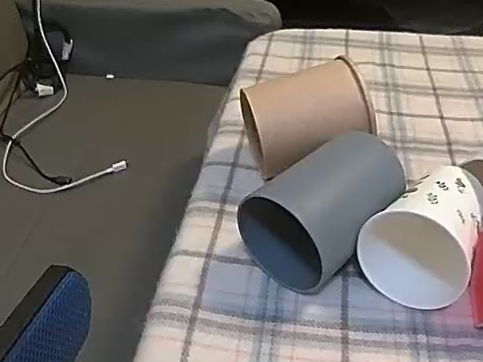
In the robot's view, is the dark grey cup at (357, 169) narrower than 12 cm? (Y/N)
Answer: Y
If someone slid the dark grey cup at (357, 169) over to the tan cup at (298, 113), would it travel up or down in the frame?
Answer: up
